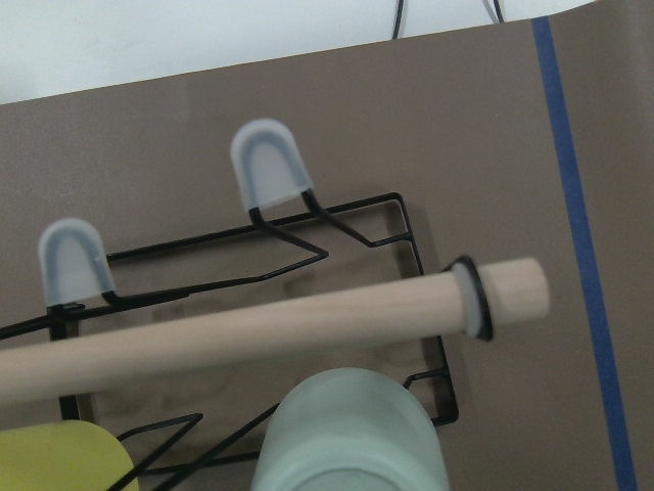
distance from camera to the spot at x=627, y=186 in cm?
27.6 cm
Is the spot at x=557, y=131 or is the spot at x=15, y=459 the farther one from the camera?
The spot at x=557, y=131
Depth reading at the spot at x=120, y=393 in cm?
29.4 cm
